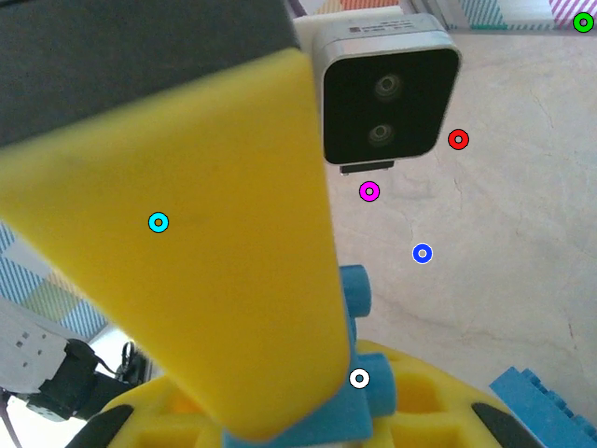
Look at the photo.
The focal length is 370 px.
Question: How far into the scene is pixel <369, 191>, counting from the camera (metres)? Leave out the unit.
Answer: 0.477

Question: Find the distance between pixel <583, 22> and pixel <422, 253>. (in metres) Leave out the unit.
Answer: 0.342

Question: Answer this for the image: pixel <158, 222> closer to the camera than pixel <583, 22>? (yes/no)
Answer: yes

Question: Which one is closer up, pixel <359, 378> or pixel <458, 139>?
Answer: pixel <359, 378>

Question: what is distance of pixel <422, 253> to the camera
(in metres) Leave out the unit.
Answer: 0.356

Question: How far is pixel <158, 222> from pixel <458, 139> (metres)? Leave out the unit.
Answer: 0.453

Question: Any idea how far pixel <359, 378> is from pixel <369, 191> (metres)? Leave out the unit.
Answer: 0.433

